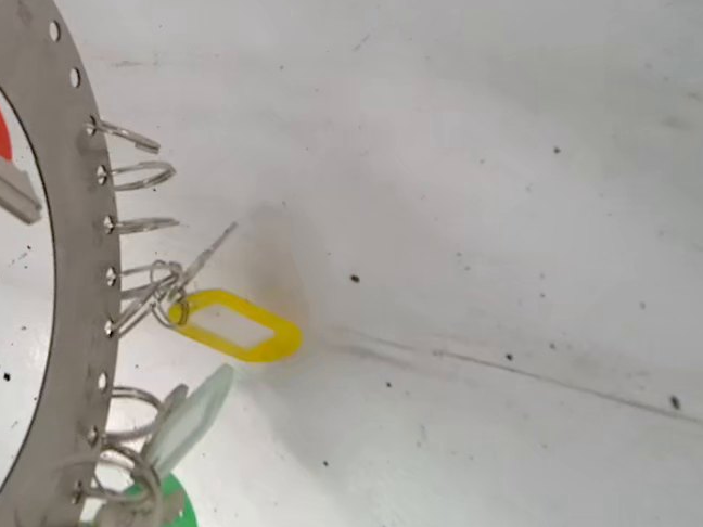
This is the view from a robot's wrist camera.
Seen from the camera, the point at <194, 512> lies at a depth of 0.245 meters.
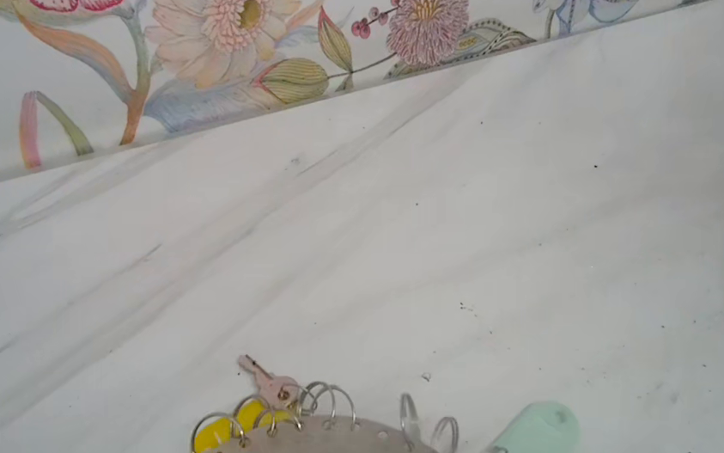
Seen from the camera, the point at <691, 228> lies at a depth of 0.356 meters.
